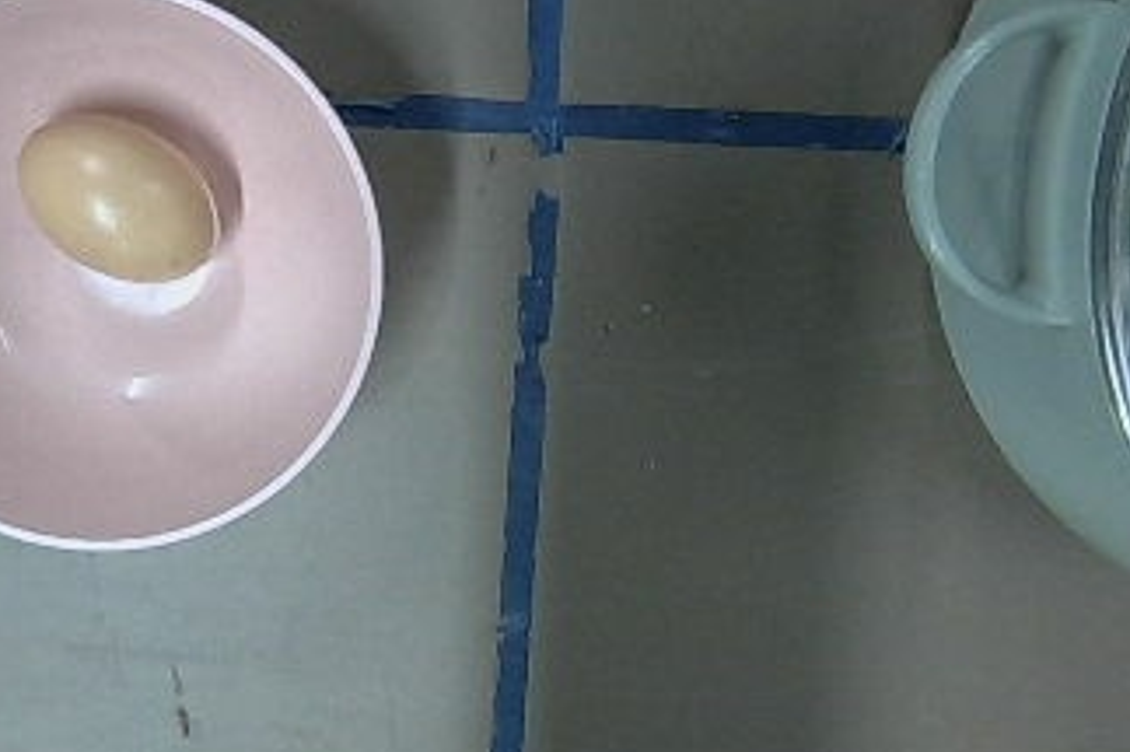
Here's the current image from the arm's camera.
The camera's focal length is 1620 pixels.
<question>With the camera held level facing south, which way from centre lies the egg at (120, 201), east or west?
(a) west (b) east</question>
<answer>b</answer>
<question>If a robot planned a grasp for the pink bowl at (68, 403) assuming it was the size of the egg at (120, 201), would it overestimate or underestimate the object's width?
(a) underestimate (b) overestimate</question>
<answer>a</answer>
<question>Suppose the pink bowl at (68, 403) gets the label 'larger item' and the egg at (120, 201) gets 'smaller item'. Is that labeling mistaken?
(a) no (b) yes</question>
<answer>a</answer>
